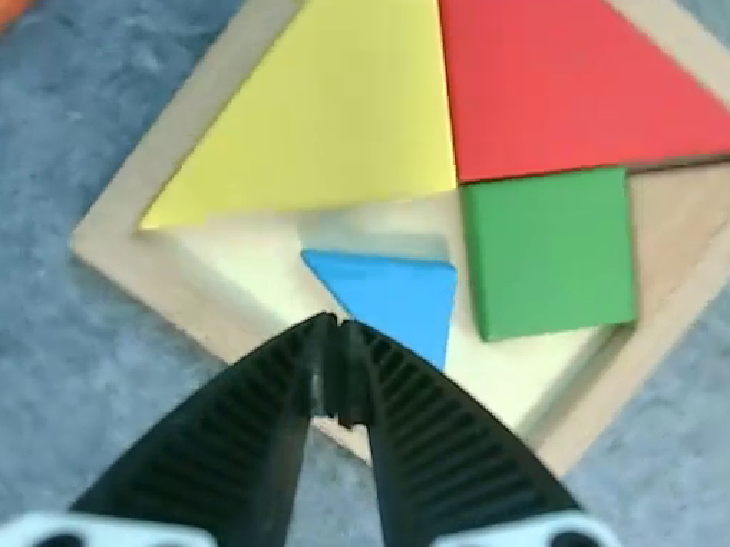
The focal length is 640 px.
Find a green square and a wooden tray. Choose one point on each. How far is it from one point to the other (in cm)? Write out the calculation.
Green square: pixel (547, 251), depth ≈ 14.0 cm
Wooden tray: pixel (687, 220), depth ≈ 14.3 cm
Difference in the image plane ≈ 3.2 cm
Depth difference = 14.3 - 14.0 = 0.3 cm
Distance = sqrt(difference in the image plane^2 + depth difference^2) = sqrt(3.2^2 + 0.3^2) = 3.2 cm
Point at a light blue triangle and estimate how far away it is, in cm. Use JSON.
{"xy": [395, 290], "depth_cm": 14.4}
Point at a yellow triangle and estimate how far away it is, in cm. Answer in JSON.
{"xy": [336, 111], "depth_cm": 13.5}
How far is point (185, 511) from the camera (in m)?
0.078
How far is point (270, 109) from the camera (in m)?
0.134
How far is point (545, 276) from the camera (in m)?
0.141
